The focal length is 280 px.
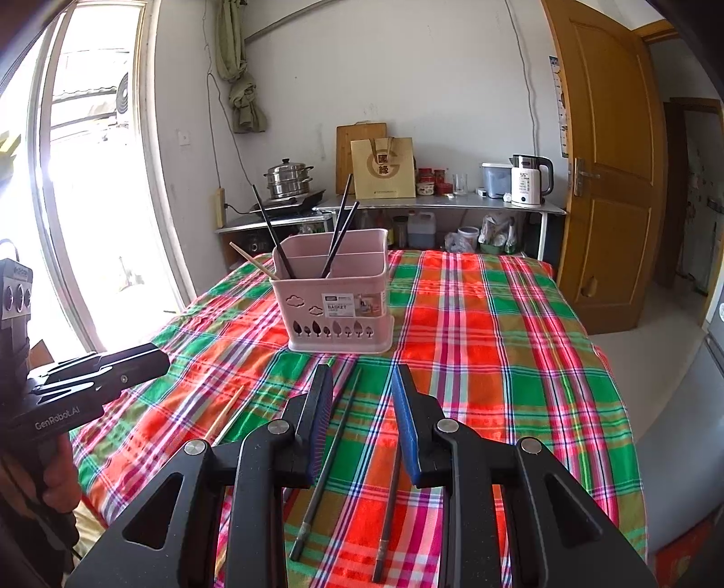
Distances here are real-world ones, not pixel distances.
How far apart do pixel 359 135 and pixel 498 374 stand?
1566mm

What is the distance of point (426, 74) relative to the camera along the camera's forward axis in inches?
45.80

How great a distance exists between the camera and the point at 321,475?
0.217m

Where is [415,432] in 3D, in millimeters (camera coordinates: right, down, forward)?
(17, 39, 78)

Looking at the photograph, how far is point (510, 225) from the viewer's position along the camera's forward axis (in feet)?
4.422

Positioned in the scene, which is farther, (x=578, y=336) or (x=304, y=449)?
(x=578, y=336)

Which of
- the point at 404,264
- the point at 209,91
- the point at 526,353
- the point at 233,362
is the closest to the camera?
the point at 526,353

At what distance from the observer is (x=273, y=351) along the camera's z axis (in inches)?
14.97

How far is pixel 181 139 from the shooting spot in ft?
3.496

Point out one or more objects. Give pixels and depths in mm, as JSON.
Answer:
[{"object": "pink divided basket", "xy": [337, 303], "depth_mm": 338}]

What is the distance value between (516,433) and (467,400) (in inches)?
2.68

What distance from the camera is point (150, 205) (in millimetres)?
1078

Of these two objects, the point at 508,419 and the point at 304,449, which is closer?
the point at 304,449

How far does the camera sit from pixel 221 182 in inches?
55.28

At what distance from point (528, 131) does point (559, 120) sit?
24.9 centimetres

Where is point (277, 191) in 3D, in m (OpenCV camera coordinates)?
(-0.459, -0.627, 1.417)

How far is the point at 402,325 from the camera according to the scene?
40.8 centimetres

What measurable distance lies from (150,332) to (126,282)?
208.6 cm
